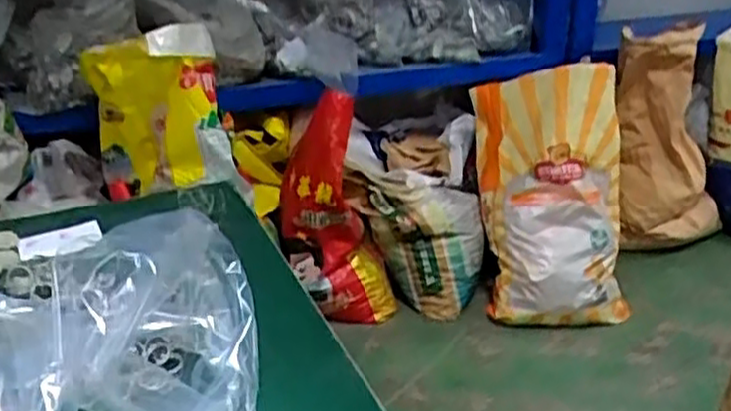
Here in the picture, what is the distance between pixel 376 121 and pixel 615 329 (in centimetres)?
81.9

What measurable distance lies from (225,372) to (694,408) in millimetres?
1386

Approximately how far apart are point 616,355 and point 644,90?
717 mm

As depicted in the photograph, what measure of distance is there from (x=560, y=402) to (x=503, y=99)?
75.8 cm

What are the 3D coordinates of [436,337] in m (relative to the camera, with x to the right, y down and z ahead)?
(0.174, 0.322, 1.820)

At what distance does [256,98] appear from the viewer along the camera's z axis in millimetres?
1849

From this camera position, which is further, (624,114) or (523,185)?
(624,114)

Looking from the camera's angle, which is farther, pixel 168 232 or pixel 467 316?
pixel 467 316

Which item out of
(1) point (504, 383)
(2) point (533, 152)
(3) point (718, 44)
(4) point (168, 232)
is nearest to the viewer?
(4) point (168, 232)

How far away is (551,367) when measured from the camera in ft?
5.615

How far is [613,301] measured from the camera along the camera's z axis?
186.2 cm

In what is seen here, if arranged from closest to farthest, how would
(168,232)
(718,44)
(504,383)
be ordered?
1. (168,232)
2. (504,383)
3. (718,44)

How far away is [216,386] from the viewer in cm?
47.9

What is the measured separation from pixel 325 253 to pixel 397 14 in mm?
655

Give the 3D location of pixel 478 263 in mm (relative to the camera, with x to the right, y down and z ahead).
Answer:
(294, 151, 1936)

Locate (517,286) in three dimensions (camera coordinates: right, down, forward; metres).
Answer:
(0.374, 0.199, 1.825)

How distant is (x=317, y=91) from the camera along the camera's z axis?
5.901 feet

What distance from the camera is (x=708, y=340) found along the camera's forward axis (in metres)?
1.774

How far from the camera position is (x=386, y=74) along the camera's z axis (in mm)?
1966

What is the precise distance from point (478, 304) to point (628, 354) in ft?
1.258

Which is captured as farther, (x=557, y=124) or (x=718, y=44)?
(x=718, y=44)

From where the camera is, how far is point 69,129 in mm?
1664

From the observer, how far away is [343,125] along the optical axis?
173.9cm
